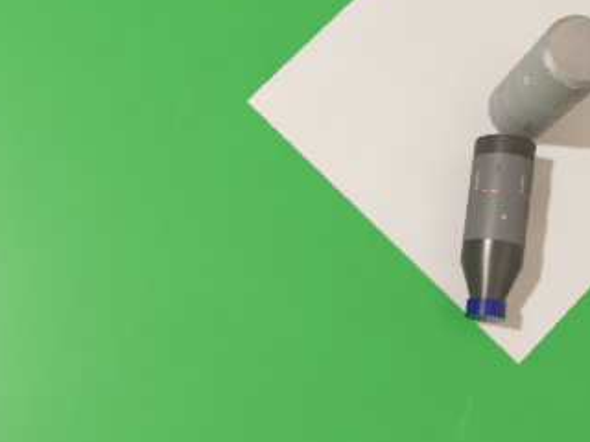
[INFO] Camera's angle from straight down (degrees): 15°
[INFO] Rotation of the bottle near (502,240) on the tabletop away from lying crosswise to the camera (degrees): 82°
